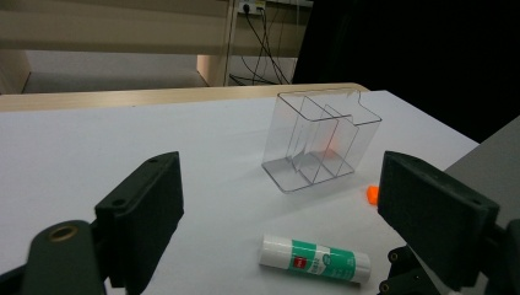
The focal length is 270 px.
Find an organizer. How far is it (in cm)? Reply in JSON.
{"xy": [324, 125], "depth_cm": 27.1}
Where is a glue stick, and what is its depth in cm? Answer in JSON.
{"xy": [290, 255], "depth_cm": 22.6}
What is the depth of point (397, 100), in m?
0.657
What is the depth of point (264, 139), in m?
0.404
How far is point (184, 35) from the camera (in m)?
1.576
